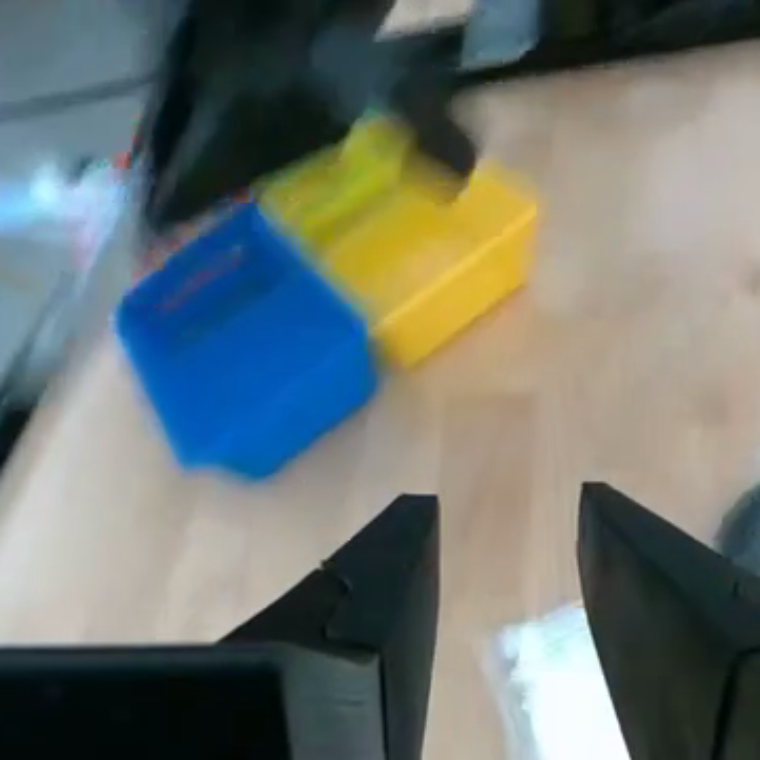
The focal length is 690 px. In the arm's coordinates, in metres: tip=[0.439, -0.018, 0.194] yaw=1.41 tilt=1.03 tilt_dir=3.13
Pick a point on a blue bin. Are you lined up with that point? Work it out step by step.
Blue bin: pixel (245, 338)
Going straight down, the gripper lands at: (593, 737)
Gap right in the picture ≈ -0.190 m
Gap up in the picture ≈ 0.246 m
Picture right, in the arm's axes = (cos(yaw), sin(yaw)) = (cos(1.41), sin(1.41)) = (0.160, 0.987)
Picture up, in the arm's axes = (-sin(yaw), cos(yaw)) = (-0.987, 0.160)
Move = gap right × picture right + gap up × picture up = -0.190 × (0.160, 0.987) + 0.246 × (-0.987, 0.160) = (-0.273, -0.148) m
Goal = tip + move = (0.439, -0.018) + (-0.273, -0.148) = (0.166, -0.166) m
Length of the move = √((-0.273)² + (-0.148)²) = 0.311 m
Lined up (within 0.02 m)? 0.311 ≥ 0.02, so no
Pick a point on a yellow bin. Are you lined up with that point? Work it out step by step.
Yellow bin: pixel (423, 250)
Going straight down, the gripper lands at: (593, 737)
Gap right in the picture ≈ -0.071 m
Gap up in the picture ≈ 0.296 m
Picture right, in the arm's axes = (cos(yaw), sin(yaw)) = (cos(1.41), sin(1.41)) = (0.160, 0.987)
Picture up, in the arm's axes = (-sin(yaw), cos(yaw)) = (-0.987, 0.160)
Move = gap right × picture right + gap up × picture up = -0.071 × (0.160, 0.987) + 0.296 × (-0.987, 0.160) = (-0.304, -0.023) m
Goal = tip + move = (0.439, -0.018) + (-0.304, -0.023) = (0.135, -0.041) m
Length of the move = √((-0.304)² + (-0.023)²) = 0.305 m
Lined up (within 0.02 m)? 0.305 ≥ 0.02, so no
